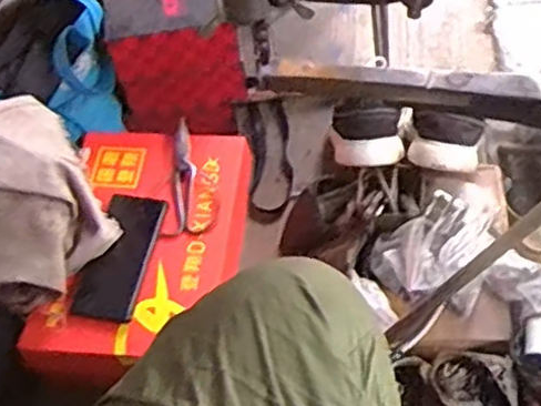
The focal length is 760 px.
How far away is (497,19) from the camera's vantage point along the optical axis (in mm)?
1128

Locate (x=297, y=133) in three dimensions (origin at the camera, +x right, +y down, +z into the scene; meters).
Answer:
(0.038, -0.096, 1.053)

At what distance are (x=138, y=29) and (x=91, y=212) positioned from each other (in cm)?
22.1

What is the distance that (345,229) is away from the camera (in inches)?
34.95

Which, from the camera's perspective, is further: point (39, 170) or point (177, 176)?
point (177, 176)

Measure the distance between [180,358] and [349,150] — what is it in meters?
0.480

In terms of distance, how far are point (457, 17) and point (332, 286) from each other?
76.1 cm

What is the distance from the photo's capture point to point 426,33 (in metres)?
1.140

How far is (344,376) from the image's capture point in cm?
46.6

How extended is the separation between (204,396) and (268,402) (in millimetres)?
40

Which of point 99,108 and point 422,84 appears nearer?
point 422,84

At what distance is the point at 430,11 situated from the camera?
1.151 m

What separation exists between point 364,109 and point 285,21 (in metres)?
0.324

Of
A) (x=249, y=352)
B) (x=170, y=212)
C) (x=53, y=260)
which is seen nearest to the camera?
(x=249, y=352)

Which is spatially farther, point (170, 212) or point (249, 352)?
point (170, 212)

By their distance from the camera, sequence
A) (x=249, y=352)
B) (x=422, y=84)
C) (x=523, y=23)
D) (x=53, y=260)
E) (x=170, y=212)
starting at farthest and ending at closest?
1. (x=523, y=23)
2. (x=170, y=212)
3. (x=53, y=260)
4. (x=422, y=84)
5. (x=249, y=352)

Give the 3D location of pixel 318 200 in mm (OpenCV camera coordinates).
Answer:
(58, -3, 908)

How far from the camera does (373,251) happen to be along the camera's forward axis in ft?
2.813

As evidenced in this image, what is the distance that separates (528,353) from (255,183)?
407 millimetres

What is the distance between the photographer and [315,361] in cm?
46.8

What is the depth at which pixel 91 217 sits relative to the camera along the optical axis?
0.803m

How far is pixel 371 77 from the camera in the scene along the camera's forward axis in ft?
1.911

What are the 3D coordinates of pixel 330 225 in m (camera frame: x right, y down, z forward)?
(0.072, 0.027, 0.899)
